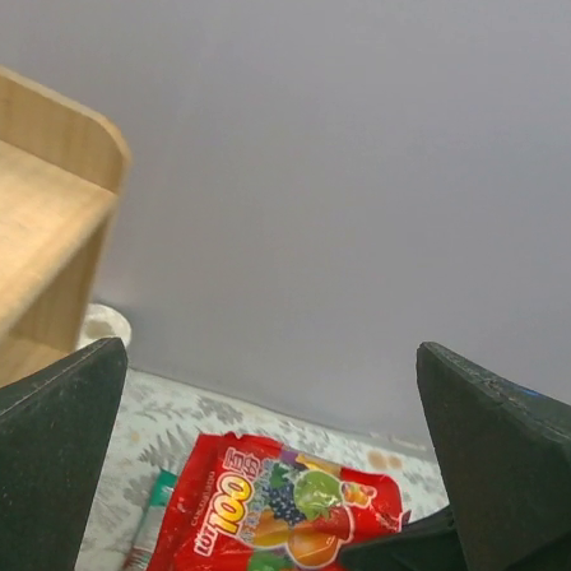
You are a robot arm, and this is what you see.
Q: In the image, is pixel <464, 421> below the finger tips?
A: yes
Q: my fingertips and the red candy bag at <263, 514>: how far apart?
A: ~25.5 centimetres
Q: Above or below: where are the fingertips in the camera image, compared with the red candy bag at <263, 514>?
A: above
